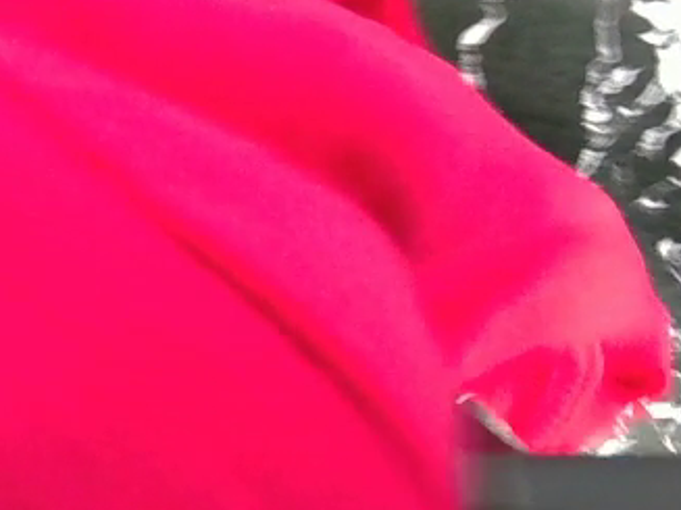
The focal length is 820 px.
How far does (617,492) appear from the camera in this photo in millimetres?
35

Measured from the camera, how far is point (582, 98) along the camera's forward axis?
275 millimetres

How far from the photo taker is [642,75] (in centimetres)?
27.2

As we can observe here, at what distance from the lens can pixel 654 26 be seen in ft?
0.889

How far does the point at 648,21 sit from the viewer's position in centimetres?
27.1

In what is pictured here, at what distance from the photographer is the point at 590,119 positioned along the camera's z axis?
0.274 meters

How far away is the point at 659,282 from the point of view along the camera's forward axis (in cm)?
27.2

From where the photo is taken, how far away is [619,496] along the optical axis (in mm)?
35

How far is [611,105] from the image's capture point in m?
0.273
